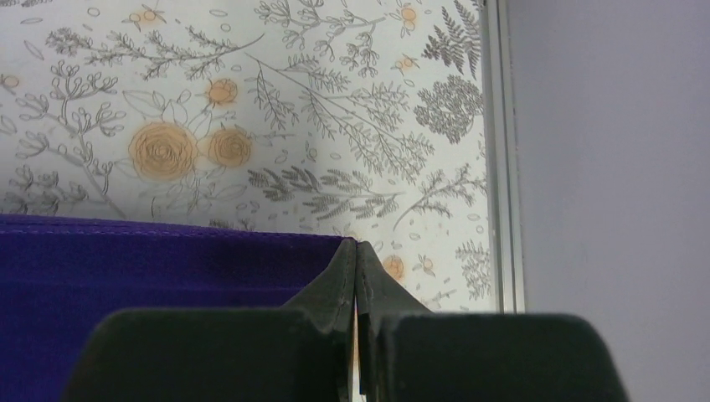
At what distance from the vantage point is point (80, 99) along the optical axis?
0.721ft

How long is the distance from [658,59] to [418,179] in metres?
0.181

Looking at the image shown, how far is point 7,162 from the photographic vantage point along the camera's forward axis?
0.672 ft

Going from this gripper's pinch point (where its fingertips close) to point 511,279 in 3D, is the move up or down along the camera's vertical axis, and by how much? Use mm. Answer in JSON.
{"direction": "down", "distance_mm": 45}

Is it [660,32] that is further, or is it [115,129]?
[660,32]

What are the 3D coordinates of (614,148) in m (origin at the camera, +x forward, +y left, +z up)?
(0.272, -0.194, 0.043)

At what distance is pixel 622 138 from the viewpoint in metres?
0.267

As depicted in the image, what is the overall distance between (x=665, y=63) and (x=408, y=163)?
0.184 m

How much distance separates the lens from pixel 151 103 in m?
0.232

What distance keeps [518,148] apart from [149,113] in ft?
1.054

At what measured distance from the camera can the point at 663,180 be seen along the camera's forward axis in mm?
240

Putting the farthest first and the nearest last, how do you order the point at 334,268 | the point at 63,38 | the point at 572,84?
1. the point at 572,84
2. the point at 63,38
3. the point at 334,268

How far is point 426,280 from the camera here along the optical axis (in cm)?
27.5

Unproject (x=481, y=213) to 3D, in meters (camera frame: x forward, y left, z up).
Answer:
(0.298, -0.101, -0.006)

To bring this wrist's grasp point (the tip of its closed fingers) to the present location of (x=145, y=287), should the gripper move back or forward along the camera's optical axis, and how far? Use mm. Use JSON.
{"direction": "forward", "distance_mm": 26}

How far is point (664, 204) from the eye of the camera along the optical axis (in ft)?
0.787

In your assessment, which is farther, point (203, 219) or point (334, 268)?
point (203, 219)

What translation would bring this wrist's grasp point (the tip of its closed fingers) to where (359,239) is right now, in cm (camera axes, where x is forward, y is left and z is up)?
(11.4, -0.2, -0.8)

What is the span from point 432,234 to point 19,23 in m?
0.298

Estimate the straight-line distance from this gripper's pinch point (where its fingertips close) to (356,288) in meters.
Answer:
0.054

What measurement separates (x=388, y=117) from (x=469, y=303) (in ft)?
0.520

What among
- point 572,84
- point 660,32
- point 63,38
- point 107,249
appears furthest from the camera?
point 572,84

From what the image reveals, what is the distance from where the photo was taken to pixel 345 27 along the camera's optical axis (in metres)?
0.281

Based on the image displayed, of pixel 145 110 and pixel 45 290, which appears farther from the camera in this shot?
pixel 145 110

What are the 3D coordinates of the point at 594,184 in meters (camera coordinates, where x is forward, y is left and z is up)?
(0.287, -0.189, 0.017)

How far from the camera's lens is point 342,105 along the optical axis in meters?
0.273

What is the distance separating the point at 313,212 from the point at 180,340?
0.224 metres
